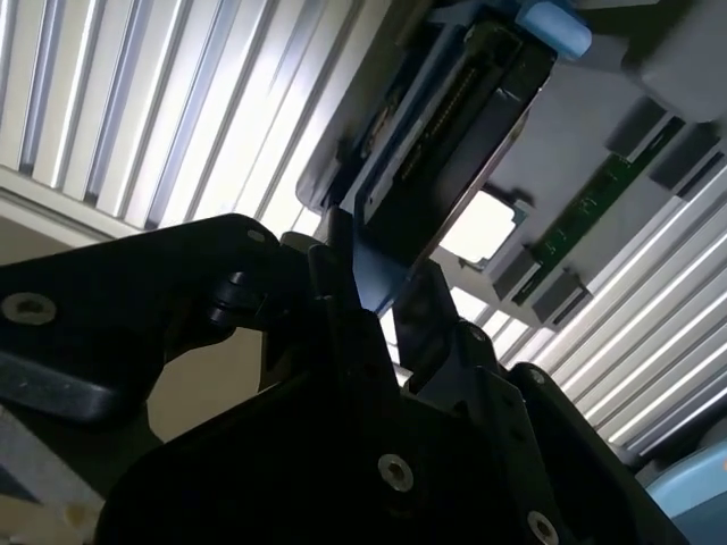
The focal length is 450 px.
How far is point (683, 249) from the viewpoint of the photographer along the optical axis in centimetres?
30.4

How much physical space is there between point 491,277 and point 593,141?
0.103m

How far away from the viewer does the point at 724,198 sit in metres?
0.286

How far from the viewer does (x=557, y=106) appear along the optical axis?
25.4 cm

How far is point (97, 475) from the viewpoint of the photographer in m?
0.059

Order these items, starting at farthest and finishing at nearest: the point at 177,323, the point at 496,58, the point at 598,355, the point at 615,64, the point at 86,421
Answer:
1. the point at 598,355
2. the point at 615,64
3. the point at 496,58
4. the point at 177,323
5. the point at 86,421

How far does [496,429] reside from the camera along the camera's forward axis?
8.2 centimetres

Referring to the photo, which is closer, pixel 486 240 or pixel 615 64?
pixel 615 64

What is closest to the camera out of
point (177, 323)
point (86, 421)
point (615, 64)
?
point (86, 421)

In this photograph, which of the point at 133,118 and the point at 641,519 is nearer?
the point at 641,519

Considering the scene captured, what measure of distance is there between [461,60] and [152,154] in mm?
221

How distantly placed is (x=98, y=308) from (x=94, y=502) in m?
0.029

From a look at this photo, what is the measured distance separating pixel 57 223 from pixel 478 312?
299mm

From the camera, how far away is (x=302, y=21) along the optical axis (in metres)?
0.238

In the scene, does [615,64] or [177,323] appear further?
[615,64]

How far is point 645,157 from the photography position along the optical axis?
0.800ft

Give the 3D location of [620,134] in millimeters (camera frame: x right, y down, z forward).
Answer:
(150, -80, 259)

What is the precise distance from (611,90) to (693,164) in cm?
6.2

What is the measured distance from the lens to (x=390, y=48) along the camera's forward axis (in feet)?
0.798

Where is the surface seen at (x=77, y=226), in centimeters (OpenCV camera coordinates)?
(-19.3, -3.1, 30.2)

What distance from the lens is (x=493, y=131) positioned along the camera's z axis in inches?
4.59

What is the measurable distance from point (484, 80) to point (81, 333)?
0.336 feet

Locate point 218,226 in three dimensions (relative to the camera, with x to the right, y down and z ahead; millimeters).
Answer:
(-33, -10, 104)
